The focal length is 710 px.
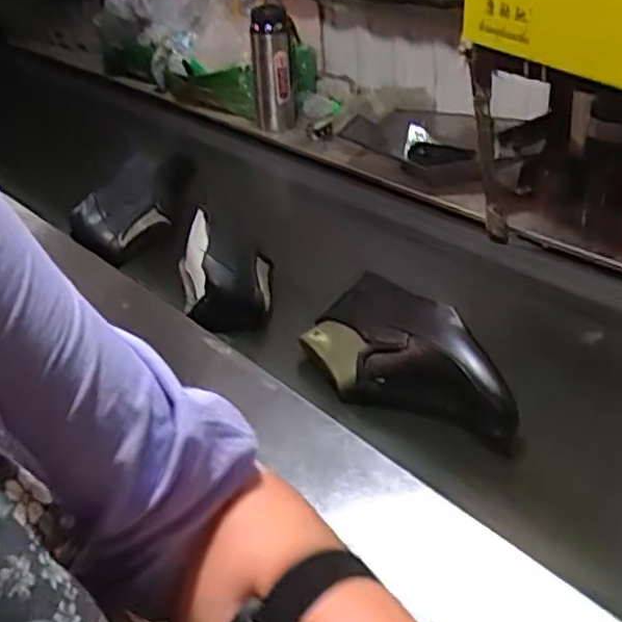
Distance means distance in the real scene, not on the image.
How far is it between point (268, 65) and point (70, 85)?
0.697 metres

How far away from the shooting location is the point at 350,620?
0.277 meters

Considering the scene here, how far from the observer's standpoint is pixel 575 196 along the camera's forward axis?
3.519 feet

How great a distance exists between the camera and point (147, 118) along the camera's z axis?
1.587m

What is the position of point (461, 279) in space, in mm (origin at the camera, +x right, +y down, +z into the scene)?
(213, -45, 998)

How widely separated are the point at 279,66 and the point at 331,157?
196 mm

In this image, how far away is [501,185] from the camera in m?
1.096

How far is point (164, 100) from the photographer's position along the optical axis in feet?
5.229

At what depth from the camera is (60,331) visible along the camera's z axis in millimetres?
263

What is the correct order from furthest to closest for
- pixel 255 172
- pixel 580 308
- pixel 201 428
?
pixel 255 172, pixel 580 308, pixel 201 428

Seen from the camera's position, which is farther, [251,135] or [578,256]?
[251,135]

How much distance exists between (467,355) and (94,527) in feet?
1.618

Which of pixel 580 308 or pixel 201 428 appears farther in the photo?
pixel 580 308

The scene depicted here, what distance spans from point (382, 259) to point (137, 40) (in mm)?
868

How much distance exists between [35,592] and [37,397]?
65mm

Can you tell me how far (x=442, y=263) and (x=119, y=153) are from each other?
2.938 feet

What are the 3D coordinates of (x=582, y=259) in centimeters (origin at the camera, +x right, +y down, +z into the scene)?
(37.3, -7.0, 96.3)

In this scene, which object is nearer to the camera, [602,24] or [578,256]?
[602,24]

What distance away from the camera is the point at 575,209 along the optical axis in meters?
1.083

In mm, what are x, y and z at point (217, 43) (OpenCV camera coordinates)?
(-184, -528, 1394)

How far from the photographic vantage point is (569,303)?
86.9cm

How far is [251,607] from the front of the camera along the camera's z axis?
28.9 centimetres

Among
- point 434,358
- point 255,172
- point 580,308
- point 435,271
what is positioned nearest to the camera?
point 434,358
